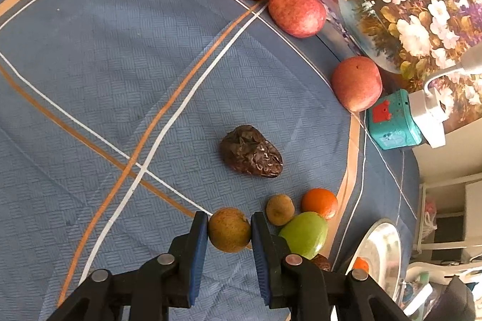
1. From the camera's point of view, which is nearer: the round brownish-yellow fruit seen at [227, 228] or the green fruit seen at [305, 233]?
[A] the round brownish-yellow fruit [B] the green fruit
A
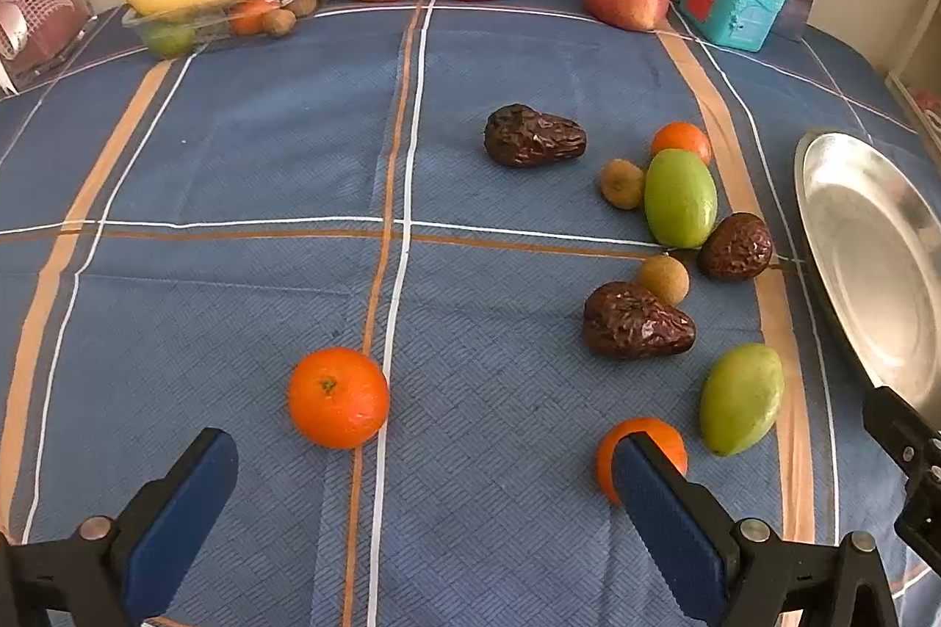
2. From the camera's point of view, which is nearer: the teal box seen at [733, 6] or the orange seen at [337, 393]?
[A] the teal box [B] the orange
B
